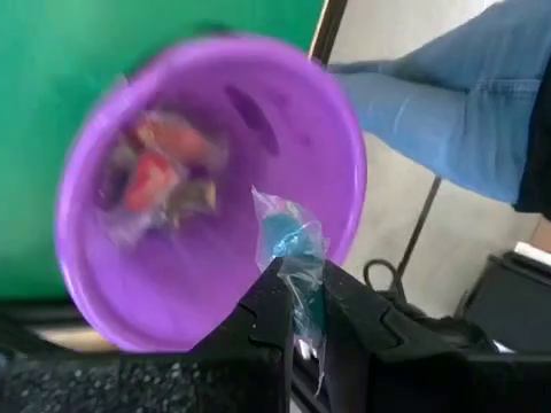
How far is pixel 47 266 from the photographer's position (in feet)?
0.874

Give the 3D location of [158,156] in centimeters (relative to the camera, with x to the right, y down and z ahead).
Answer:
(-8.0, -3.4, 25.2)

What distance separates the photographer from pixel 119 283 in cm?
19.0

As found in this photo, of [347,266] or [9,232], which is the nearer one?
[9,232]

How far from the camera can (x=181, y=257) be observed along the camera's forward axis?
257 millimetres

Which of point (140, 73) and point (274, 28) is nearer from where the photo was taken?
point (140, 73)

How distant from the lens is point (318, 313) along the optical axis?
0.291 ft

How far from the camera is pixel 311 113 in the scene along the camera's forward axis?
21.2 centimetres

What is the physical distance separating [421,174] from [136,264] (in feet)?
6.405

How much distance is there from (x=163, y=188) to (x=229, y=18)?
0.140 m

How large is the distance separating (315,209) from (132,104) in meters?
0.136

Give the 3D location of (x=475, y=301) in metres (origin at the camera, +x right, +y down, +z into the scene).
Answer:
(1.398, 0.663, 2.599)

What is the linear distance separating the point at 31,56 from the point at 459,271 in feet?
9.221

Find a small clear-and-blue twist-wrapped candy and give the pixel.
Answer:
(293, 243)

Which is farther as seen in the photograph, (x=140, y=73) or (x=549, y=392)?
(x=140, y=73)

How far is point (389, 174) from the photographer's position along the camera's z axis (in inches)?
71.54

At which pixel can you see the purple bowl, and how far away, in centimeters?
[95, 286], 16.3 centimeters

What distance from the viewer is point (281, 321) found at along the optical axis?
2.69 inches

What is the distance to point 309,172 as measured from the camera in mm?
241
